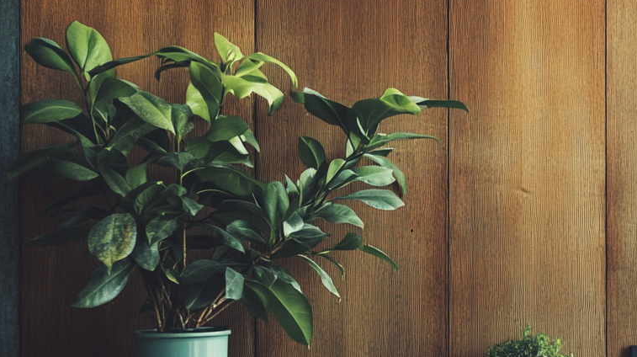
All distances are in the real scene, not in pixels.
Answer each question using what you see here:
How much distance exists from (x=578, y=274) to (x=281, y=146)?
2.46ft

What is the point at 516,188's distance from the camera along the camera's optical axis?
61.1 inches

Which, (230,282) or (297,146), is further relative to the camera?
(297,146)

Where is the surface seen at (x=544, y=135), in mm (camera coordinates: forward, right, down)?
(1555, 523, -100)

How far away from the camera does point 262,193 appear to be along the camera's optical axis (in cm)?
136

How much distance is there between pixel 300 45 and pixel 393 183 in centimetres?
39

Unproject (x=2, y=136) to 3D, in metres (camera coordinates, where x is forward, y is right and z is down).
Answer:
(1.66, -0.68, -0.09)

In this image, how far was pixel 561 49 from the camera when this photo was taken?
61.7 inches

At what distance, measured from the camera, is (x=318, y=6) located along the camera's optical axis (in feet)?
5.47

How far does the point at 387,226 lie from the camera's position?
159 centimetres

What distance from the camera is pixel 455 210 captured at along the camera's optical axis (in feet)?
5.15

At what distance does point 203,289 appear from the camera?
1380mm

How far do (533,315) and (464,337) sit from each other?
0.55 feet

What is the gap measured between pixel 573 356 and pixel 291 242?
70 centimetres

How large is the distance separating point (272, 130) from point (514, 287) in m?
0.67

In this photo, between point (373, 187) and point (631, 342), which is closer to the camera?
point (631, 342)

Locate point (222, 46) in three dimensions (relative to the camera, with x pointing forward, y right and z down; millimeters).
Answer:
(1510, -192, -270)

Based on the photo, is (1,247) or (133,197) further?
(1,247)

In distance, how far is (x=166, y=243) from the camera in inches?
56.1

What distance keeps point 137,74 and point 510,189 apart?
902 mm

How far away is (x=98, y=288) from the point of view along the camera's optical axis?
4.30 ft
